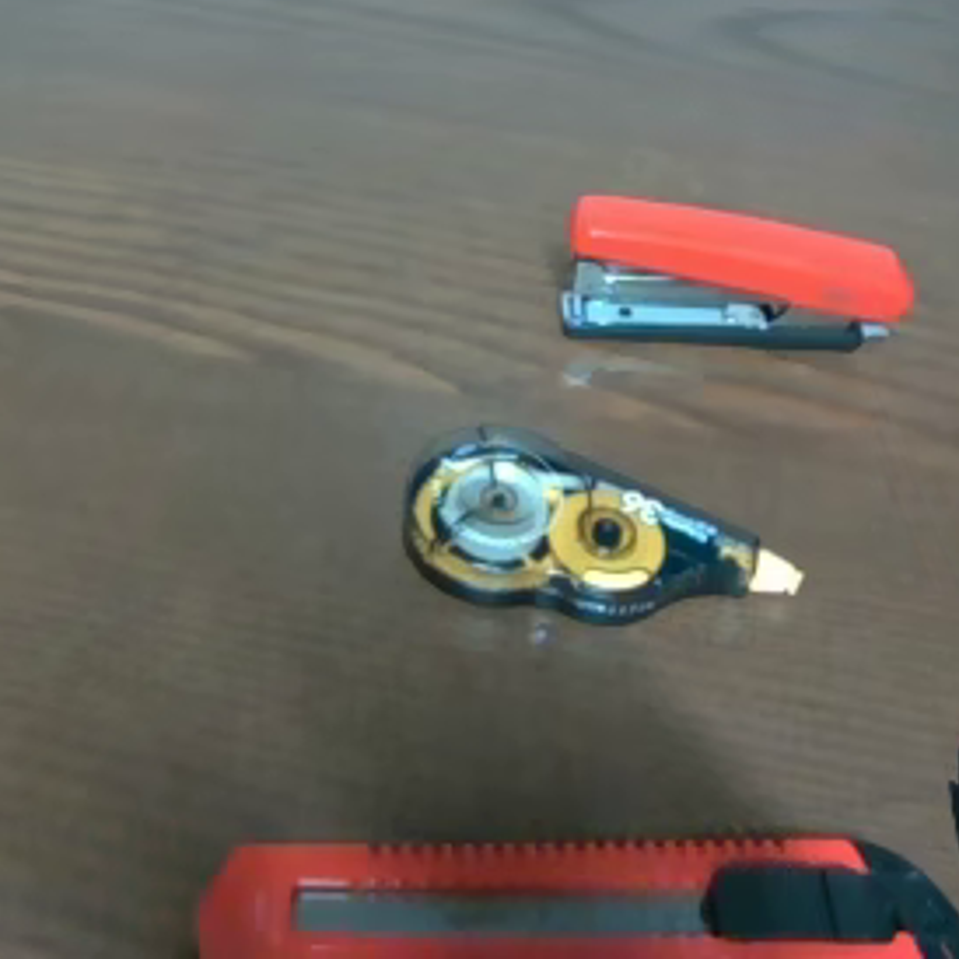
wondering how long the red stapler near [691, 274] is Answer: That's around 9.8 centimeters.
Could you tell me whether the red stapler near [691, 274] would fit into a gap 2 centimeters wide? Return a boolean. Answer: false
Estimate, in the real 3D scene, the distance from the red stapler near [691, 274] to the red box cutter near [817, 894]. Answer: That's roughly 17.2 centimeters.
